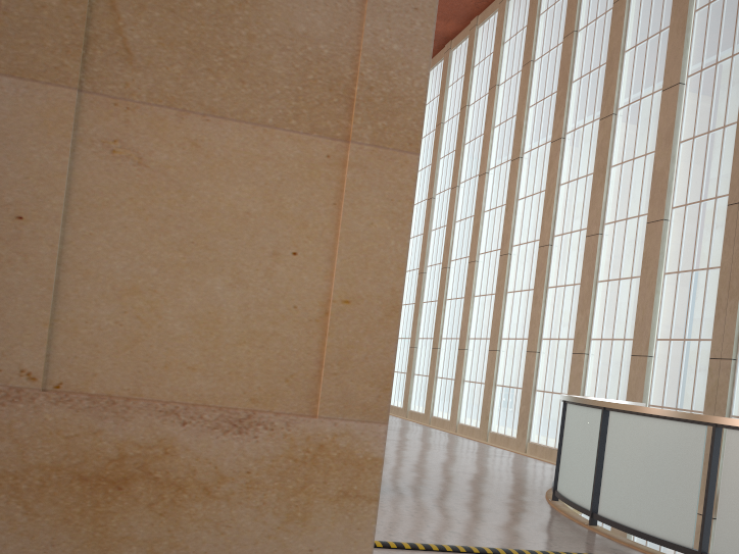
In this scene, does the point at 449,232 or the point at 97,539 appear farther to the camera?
the point at 449,232

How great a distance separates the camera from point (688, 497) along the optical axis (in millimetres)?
10275

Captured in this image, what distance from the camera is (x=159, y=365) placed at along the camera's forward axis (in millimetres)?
6429

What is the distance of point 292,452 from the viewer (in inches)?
260

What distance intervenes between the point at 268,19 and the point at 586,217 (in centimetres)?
2186

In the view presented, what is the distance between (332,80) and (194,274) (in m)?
1.78

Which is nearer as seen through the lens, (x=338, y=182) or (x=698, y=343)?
(x=338, y=182)

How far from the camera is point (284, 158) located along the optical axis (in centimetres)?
675

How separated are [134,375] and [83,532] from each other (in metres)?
1.13

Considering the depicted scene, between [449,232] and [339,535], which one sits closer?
[339,535]

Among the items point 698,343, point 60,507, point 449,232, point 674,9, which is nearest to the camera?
point 60,507

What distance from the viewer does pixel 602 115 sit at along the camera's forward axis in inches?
1067

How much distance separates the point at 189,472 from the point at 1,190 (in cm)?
230

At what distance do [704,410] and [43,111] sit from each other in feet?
56.7

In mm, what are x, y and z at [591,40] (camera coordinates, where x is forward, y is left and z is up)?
(28982, -6991, 7404)

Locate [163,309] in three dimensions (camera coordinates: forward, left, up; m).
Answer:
(6.46, 1.45, -0.24)

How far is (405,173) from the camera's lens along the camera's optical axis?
6.95 m

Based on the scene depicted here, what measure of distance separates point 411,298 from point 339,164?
121 feet

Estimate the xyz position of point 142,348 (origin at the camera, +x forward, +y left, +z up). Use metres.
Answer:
(6.41, 1.60, -0.51)

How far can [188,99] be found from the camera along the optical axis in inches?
260

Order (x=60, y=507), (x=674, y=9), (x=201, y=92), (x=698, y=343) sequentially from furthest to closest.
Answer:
1. (x=674, y=9)
2. (x=698, y=343)
3. (x=201, y=92)
4. (x=60, y=507)

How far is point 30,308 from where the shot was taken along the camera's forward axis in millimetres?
6215

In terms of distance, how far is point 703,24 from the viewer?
22927mm
